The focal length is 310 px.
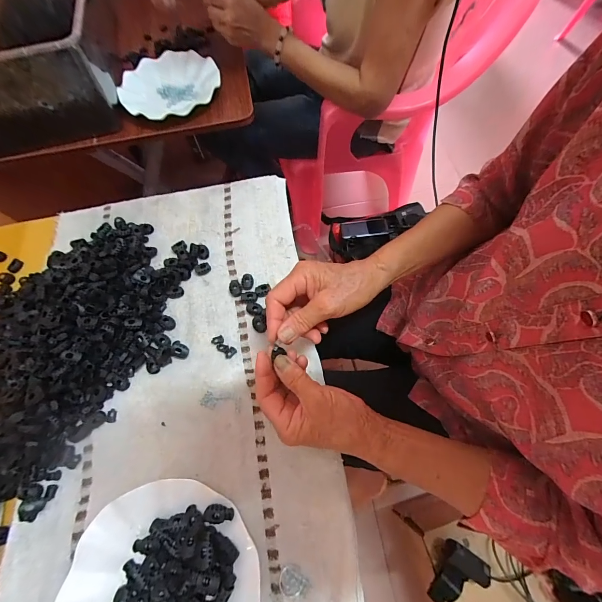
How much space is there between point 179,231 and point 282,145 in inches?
17.30

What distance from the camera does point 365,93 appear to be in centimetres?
54.1

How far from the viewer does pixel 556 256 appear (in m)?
0.23

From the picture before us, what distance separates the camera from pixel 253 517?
1.055 feet

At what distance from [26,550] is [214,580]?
0.21m

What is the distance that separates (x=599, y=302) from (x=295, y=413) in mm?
246

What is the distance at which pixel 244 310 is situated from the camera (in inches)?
16.56

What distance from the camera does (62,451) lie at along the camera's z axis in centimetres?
35.3

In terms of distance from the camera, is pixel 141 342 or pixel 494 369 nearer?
pixel 494 369

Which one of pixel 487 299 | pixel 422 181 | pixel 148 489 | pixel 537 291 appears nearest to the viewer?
pixel 537 291

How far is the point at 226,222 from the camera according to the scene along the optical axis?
47.7cm

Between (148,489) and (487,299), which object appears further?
(148,489)

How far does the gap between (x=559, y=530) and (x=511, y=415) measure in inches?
3.91

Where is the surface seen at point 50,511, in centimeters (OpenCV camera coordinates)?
(-27.3, 22.9, 33.4)

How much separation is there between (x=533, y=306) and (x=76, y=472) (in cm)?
49.6

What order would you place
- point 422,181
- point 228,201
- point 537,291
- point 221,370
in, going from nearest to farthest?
point 537,291 < point 221,370 < point 228,201 < point 422,181

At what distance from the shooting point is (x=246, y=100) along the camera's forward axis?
572 millimetres

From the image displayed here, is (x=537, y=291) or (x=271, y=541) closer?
(x=537, y=291)

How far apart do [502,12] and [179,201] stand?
69.2 cm

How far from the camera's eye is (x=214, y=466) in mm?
345

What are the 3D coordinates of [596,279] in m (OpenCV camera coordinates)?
(0.197, -0.015, 0.204)

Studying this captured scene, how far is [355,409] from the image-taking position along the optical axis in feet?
0.96

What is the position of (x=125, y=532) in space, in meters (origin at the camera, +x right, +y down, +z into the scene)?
(-0.179, 0.235, 0.312)
